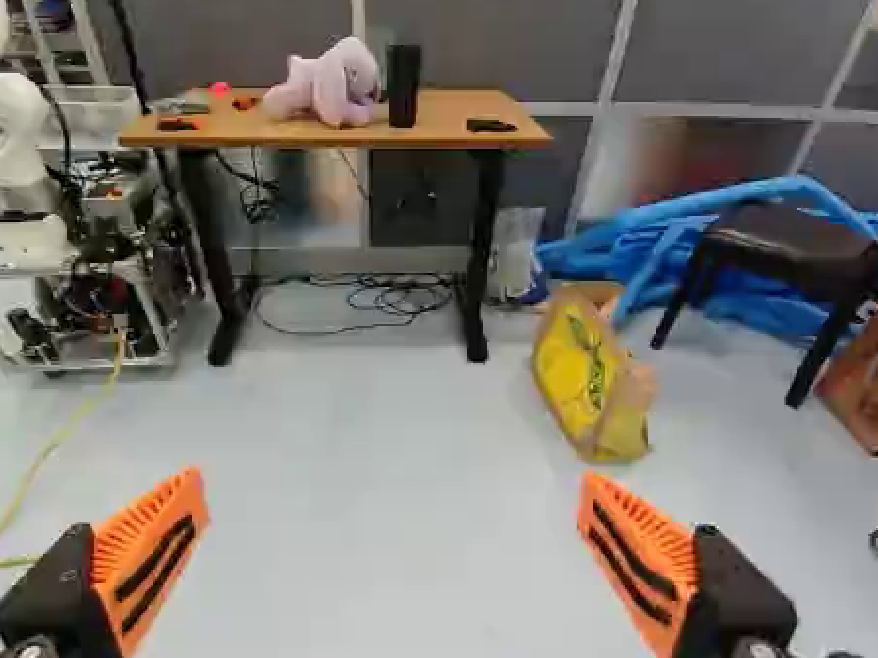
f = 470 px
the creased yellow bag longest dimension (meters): 0.5
